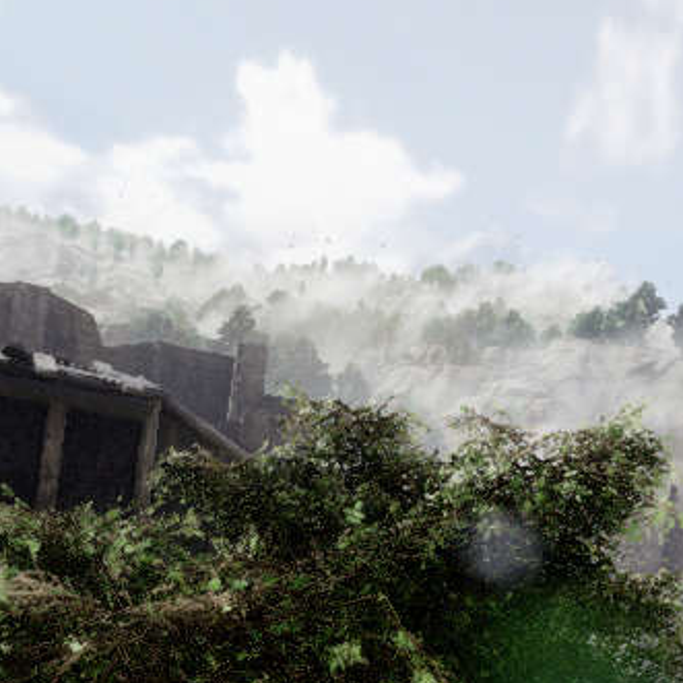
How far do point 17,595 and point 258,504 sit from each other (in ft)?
15.2

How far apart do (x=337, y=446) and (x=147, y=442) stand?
13867 millimetres

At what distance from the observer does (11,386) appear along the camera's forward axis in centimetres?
1840

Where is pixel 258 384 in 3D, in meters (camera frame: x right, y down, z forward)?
(-4.36, 2.82, 39.10)

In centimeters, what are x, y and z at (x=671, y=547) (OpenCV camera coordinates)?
(1860, 1156, 3328)

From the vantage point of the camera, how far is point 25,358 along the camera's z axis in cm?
1830

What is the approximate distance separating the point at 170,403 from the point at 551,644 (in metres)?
17.9

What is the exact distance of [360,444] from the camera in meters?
7.55

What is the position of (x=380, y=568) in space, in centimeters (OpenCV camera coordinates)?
(25, 144, 399)

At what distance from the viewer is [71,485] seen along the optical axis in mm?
20587

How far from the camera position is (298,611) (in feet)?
9.38

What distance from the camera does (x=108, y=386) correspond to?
19166 millimetres

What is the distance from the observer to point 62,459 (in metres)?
20.6

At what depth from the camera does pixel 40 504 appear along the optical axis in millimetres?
18161

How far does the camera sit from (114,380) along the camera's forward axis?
62.9ft

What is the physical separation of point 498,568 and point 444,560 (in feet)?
1.54
